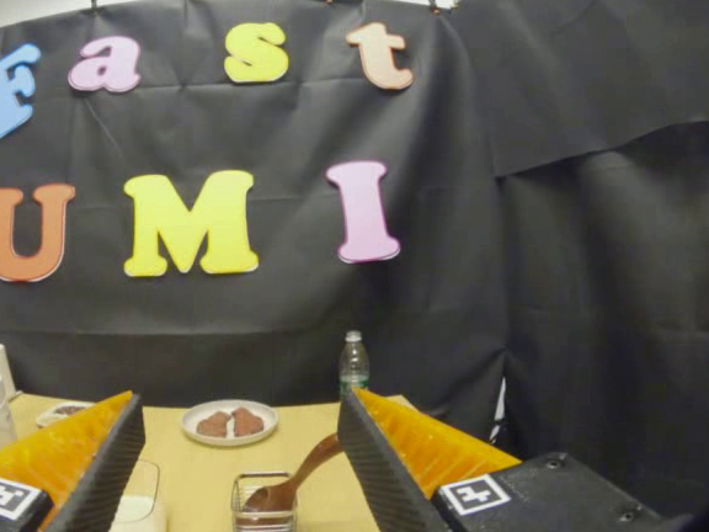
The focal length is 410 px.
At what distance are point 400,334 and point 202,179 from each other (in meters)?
0.721

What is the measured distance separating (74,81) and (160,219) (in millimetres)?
577

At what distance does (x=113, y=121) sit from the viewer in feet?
2.897

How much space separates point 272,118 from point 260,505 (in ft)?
3.389

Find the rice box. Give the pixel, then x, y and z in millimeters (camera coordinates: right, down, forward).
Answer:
(137,528), at (-201, 338, 292)

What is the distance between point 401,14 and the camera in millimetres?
1163

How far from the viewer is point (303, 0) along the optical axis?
41.99 inches

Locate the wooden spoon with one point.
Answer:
(298, 475)

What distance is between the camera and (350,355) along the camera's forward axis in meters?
0.807

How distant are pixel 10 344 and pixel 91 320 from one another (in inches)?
10.24

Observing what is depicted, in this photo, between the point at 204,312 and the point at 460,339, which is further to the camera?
the point at 460,339

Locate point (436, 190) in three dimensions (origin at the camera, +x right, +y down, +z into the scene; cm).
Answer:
(24.8, -24.2, 112.4)

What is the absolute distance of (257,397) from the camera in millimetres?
967

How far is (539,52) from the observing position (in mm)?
892

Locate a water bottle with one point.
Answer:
(352,362)

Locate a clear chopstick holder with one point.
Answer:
[262,519]

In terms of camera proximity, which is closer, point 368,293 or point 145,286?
point 145,286

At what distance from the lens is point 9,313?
0.735 m

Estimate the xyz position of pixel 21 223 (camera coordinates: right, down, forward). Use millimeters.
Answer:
(-877, -122, 774)

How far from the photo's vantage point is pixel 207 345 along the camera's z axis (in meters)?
0.935
